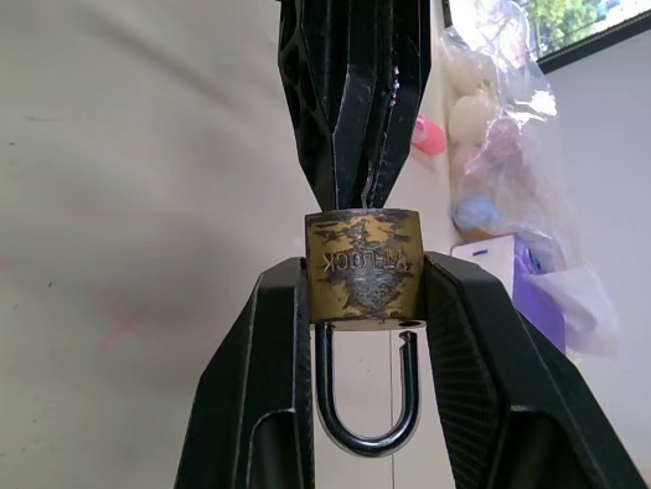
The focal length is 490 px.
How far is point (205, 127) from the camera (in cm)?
25.0
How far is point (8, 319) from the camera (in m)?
0.154
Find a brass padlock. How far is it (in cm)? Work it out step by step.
Location: (365, 267)
Edges: (306, 267), (421, 263)
Size in the image = √((421 - 306)² + (267 - 263)²) = 115 px
Real size ≈ 2.2 cm
Distance = focal length × real size / size in the image = 490 × 2.2 / 115 = 9.4 cm
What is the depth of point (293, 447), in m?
0.061
